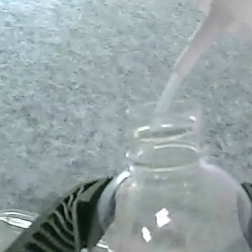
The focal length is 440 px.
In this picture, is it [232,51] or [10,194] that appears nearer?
[10,194]

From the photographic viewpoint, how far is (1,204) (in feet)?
0.873

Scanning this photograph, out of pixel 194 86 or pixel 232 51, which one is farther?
pixel 232 51

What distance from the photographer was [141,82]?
1.250 feet

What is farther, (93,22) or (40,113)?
(93,22)

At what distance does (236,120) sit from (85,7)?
0.208 meters

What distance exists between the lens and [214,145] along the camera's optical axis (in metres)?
0.334

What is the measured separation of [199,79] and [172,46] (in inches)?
2.23

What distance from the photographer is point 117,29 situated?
0.442 metres

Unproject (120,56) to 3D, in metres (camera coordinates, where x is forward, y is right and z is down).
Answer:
(0.406, -0.005, -0.064)

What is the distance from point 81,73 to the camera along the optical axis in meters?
0.375

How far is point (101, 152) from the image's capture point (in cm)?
30.9

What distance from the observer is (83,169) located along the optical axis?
0.295 meters

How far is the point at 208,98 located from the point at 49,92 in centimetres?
13.6

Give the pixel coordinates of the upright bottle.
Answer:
[170, 240]

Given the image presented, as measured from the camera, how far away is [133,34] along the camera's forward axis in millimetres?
441

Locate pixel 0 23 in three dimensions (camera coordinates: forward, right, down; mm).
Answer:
(409, -111, -92)

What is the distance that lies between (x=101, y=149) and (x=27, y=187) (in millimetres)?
57
